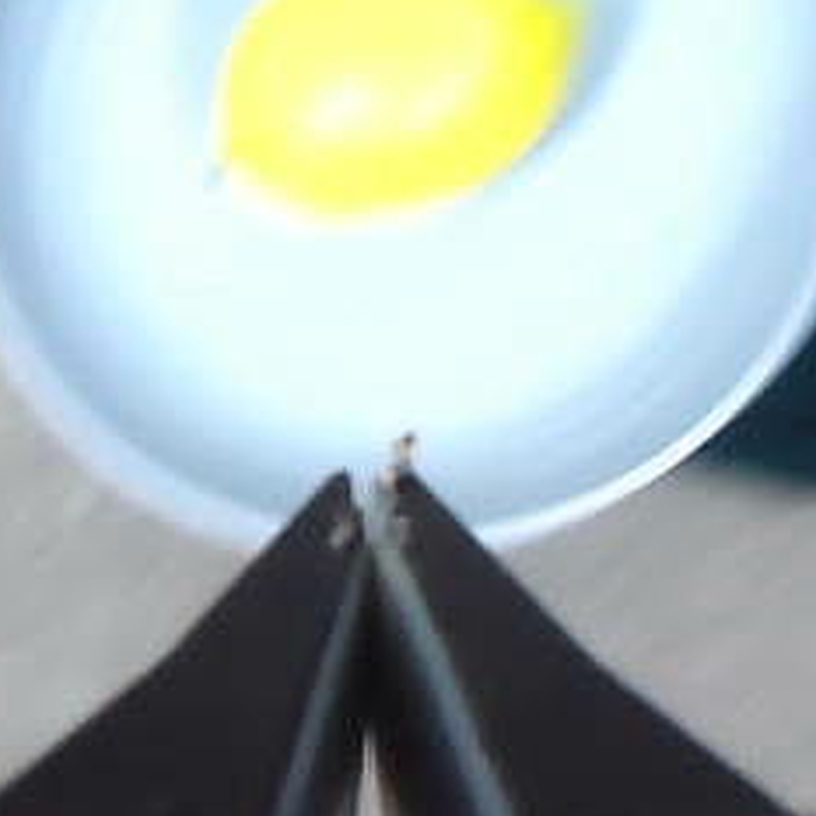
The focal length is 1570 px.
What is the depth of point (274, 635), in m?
0.099
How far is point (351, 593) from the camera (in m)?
0.107
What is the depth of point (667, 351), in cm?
32.4
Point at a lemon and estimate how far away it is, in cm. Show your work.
Location: (393, 75)
Edge pixels: (222, 68), (569, 68)
Size in pixels = 569 − 222 = 347 px
Real size ≈ 6.9 cm
Depth = focal length × real size ÷ size in pixels = 1570 × 6.9 ÷ 347 = 31.2 cm
